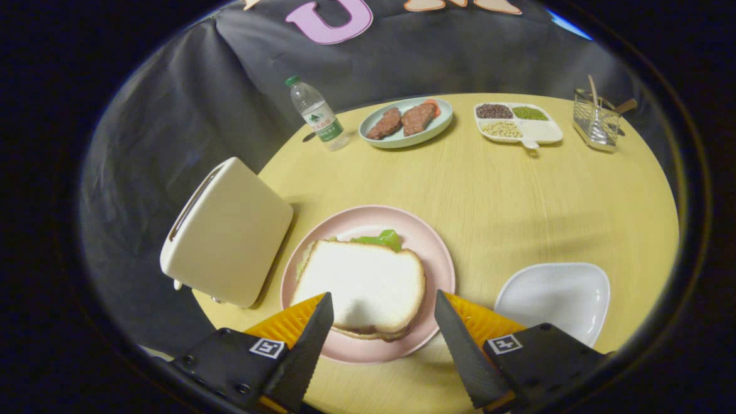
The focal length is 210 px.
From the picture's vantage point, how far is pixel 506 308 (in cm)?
13.6

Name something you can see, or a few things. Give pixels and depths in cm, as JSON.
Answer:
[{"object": "bench", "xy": [514, 195], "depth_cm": 21.4}, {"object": "pink plate", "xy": [435, 258], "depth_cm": 19.6}, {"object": "leafy greens", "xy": [382, 238], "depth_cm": 22.3}]

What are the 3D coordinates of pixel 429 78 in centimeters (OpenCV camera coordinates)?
(17.2, -44.9, 48.4)

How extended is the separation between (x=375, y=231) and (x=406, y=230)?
0.040 meters

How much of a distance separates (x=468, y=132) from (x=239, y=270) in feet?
1.508

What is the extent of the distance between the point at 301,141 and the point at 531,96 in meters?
0.710

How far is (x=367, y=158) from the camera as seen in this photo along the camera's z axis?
0.393 metres

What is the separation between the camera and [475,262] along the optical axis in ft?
0.619

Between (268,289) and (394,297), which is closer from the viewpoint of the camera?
(394,297)

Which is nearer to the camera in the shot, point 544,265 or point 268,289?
point 544,265

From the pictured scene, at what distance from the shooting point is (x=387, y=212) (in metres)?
0.257

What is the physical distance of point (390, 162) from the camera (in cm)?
35.5

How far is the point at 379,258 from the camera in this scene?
7.75 inches

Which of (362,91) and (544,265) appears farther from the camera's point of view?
(362,91)

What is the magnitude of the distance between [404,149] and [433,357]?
1.196ft

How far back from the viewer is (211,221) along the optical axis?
21.6 cm

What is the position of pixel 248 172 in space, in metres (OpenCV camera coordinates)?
(-0.181, -0.060, 0.271)

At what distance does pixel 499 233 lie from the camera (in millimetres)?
196
